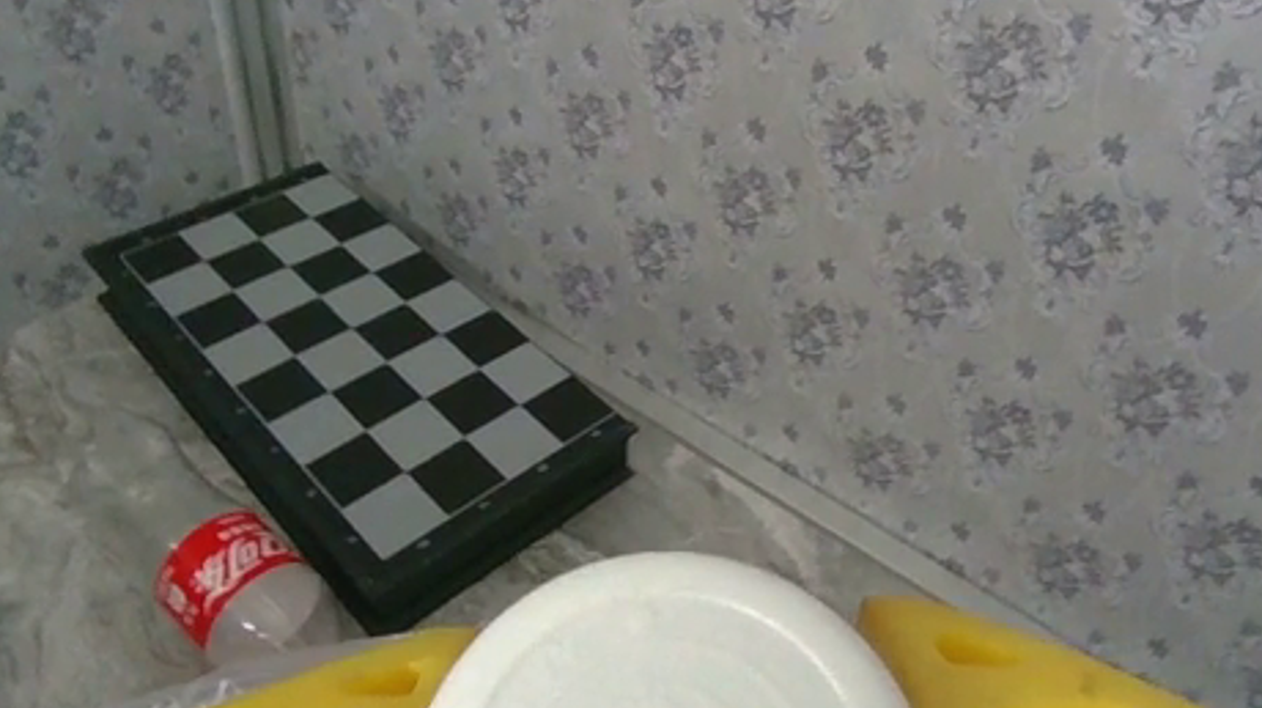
Operator: To put the bottle at [231, 583] at the image centre by sliding the object itself, should it move right or left?
Robot: right
Operator: Does the right side of the frame lie nearer to the chequered board at [415, 443] than the left side does?
Robot: no
